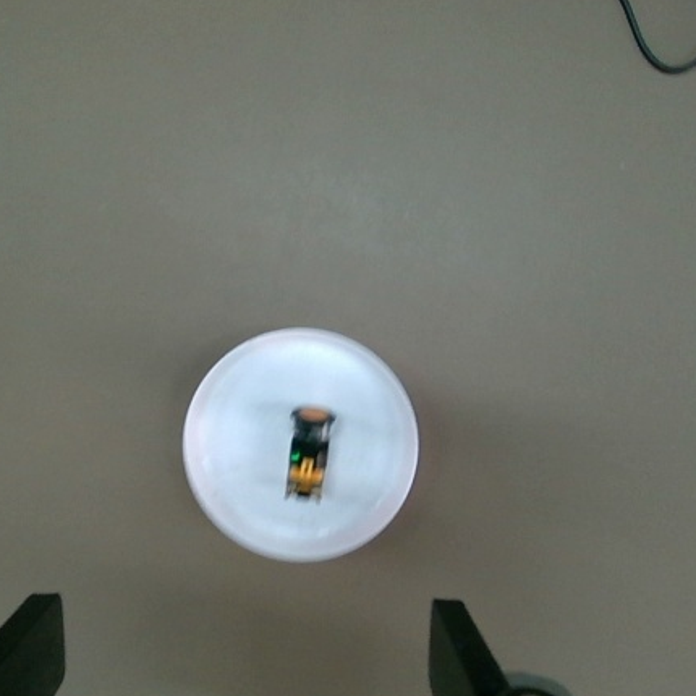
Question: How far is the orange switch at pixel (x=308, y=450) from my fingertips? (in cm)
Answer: 34.3

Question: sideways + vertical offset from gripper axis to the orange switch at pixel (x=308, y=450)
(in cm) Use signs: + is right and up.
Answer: 2.6, -3.2

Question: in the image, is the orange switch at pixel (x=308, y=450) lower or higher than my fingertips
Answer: higher

